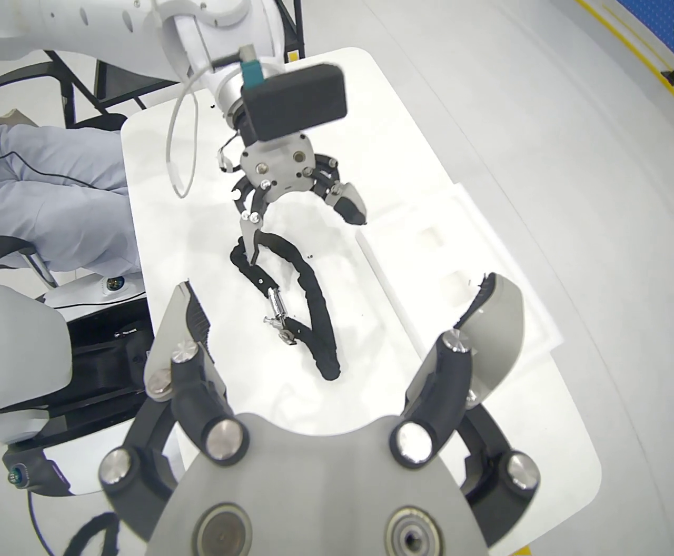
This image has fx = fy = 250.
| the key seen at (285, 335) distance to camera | 0.399 m. |
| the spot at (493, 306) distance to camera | 0.086 m. |
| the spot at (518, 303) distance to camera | 0.087 m. |
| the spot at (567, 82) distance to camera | 1.368 m. |
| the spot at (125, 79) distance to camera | 0.864 m. |
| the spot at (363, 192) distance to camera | 0.479 m. |
